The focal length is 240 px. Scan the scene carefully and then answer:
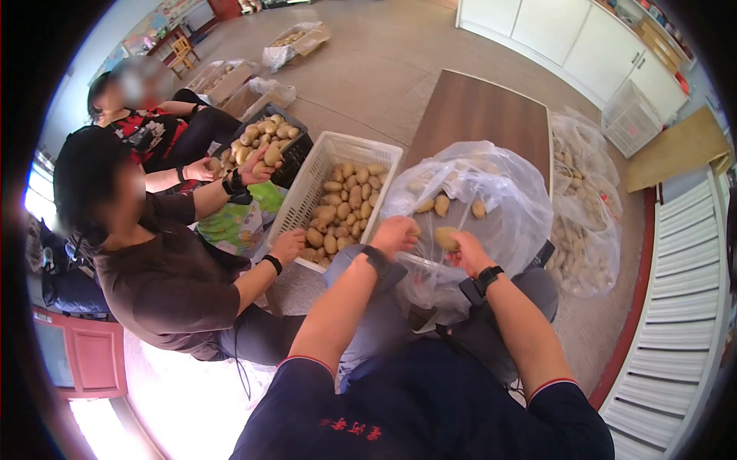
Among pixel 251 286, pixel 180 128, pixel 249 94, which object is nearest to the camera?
pixel 251 286

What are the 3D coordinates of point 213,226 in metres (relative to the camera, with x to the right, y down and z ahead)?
(-0.537, -0.044, 0.591)

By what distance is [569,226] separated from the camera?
2.808 feet

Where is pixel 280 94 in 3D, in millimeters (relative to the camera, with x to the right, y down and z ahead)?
(-582, -812, 1029)

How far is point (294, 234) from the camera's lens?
68.1cm

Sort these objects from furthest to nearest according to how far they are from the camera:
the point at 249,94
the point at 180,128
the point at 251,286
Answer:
1. the point at 249,94
2. the point at 180,128
3. the point at 251,286

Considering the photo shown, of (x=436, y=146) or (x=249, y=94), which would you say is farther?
(x=249, y=94)

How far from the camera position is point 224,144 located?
79.6 centimetres

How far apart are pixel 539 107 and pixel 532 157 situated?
0.365 meters

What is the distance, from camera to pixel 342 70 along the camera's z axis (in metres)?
1.269

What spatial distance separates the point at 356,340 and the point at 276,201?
57.9 centimetres

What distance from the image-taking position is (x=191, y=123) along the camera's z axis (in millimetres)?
723

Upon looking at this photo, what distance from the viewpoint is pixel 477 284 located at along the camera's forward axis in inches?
19.28

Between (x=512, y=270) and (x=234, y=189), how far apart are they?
2.666 feet

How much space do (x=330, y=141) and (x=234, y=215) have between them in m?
0.459

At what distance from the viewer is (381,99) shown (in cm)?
118.2

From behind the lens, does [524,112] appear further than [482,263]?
Yes

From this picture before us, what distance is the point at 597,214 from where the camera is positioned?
0.819 m

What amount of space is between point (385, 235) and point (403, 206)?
159mm

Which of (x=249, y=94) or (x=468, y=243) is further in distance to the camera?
(x=249, y=94)

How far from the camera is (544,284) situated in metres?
0.467

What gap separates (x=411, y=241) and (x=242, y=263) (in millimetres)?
611

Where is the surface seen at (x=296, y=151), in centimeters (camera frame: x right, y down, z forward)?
(-34.7, -35.0, 82.7)
